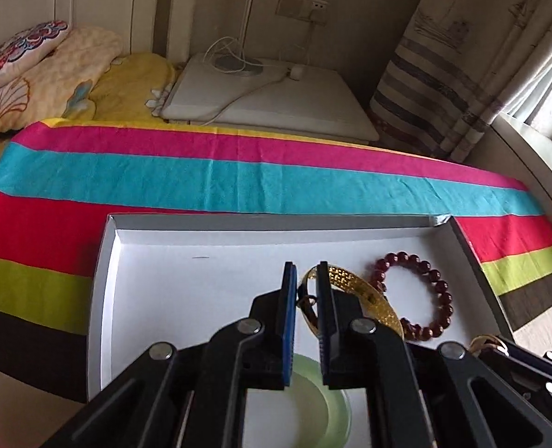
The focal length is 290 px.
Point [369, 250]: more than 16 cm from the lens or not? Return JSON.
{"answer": true}
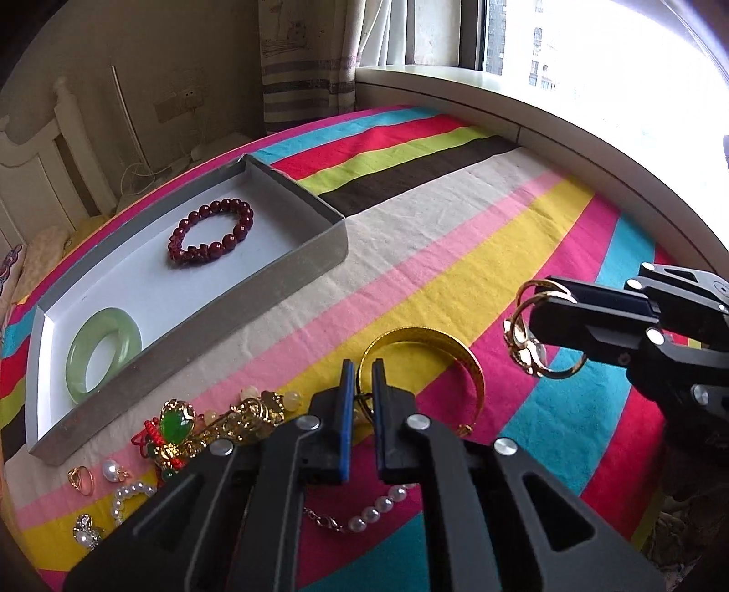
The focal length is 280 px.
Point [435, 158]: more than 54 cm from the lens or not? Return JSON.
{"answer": false}
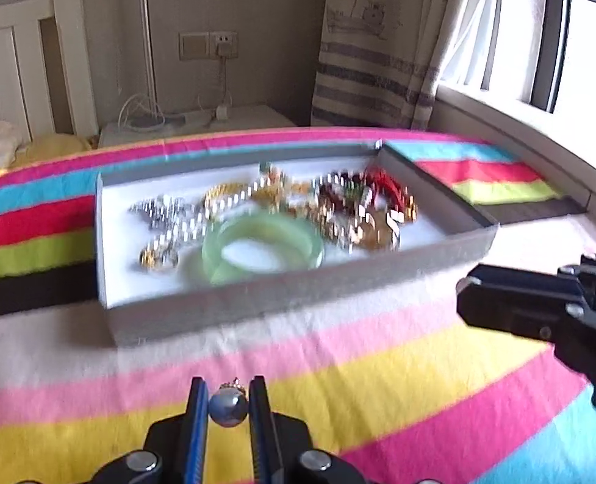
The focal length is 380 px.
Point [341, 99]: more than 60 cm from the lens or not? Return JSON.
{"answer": true}
